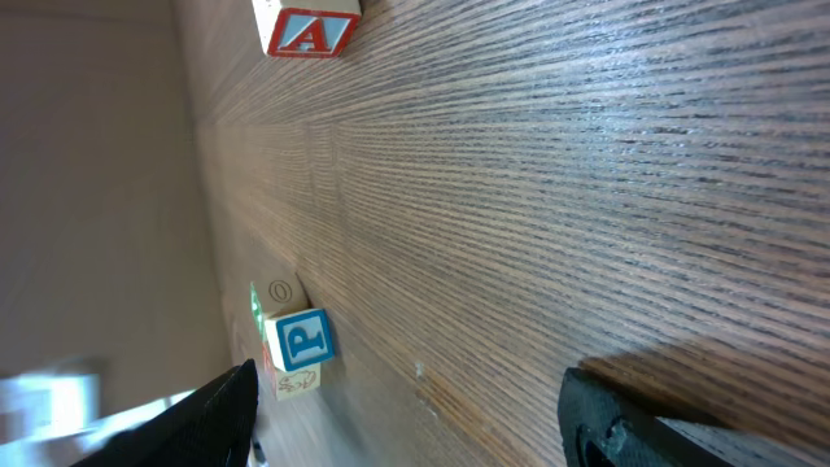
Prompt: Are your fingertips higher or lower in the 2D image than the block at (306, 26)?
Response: Lower

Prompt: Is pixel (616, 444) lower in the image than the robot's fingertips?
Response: Yes

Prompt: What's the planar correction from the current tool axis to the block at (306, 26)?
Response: Left: 3.7 cm, then up: 7.6 cm

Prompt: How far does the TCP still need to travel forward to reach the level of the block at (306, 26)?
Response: Approx. 9.0 cm

